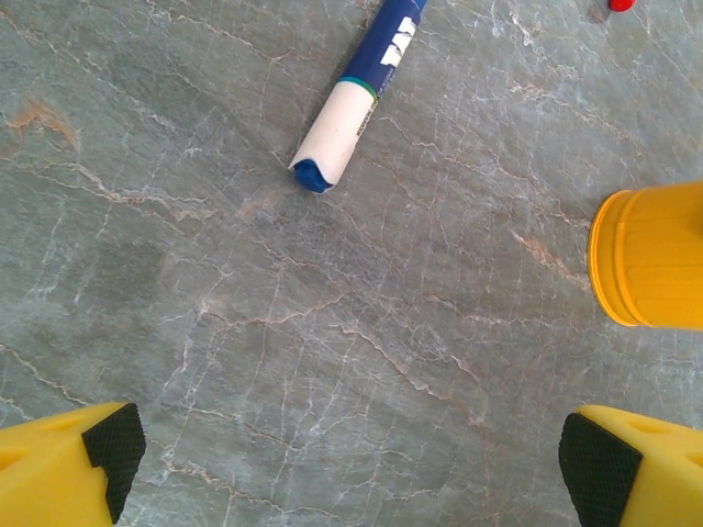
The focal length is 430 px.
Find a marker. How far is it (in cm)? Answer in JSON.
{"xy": [323, 156], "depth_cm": 16.5}
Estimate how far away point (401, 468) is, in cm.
20.2
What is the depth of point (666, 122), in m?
0.322
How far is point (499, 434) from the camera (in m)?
0.232
